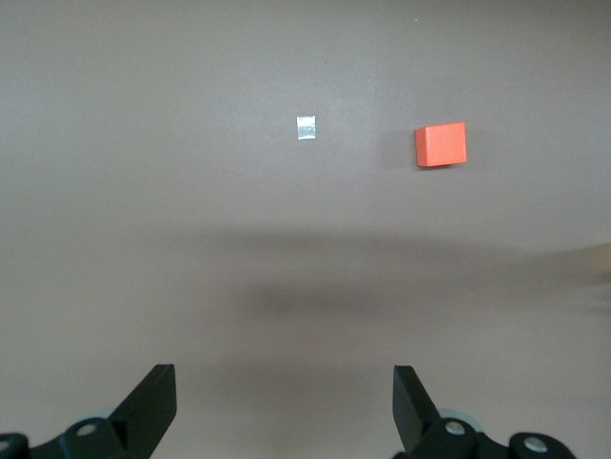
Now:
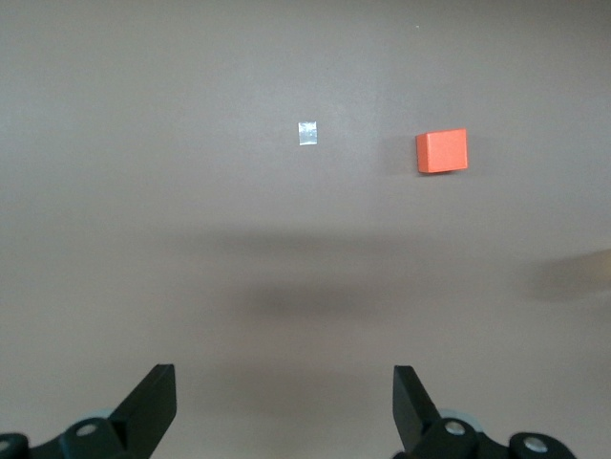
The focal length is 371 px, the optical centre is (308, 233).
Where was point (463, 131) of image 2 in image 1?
[462, 125]
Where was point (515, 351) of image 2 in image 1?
[514, 345]
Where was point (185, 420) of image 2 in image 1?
[185, 414]
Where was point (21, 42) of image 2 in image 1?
[18, 37]
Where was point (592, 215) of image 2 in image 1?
[591, 209]
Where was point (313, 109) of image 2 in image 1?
[312, 103]
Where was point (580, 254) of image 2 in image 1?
[580, 248]
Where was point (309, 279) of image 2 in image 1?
[308, 274]
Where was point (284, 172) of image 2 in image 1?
[283, 167]
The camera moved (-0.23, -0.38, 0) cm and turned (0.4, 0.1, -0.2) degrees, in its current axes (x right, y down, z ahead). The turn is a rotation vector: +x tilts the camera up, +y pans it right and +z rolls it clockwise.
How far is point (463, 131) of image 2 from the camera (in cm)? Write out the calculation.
Match in image 1: (462, 125)
Lens distortion: small
Corrected for the turn = (462, 125) rotated by (-0.4, -0.1, 0.2) degrees = (461, 128)
Disparity in y = 128 − 131 = -3 px, too small to triangulate
Estimated depth ≈ 45.1 cm
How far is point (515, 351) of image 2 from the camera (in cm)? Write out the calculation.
Match in image 1: (514, 345)
Lens distortion: small
Corrected for the turn = (514, 345) rotated by (-0.4, -0.1, 0.2) degrees = (513, 348)
Disparity in y = 348 − 351 = -3 px, too small to triangulate
Estimated depth ≈ 55.6 cm
